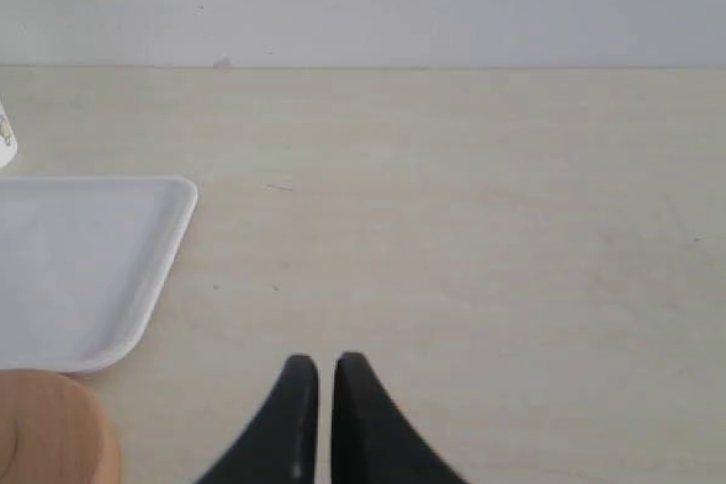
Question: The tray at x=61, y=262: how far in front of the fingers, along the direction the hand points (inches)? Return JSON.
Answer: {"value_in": 11.2}

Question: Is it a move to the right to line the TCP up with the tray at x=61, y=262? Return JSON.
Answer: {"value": false}

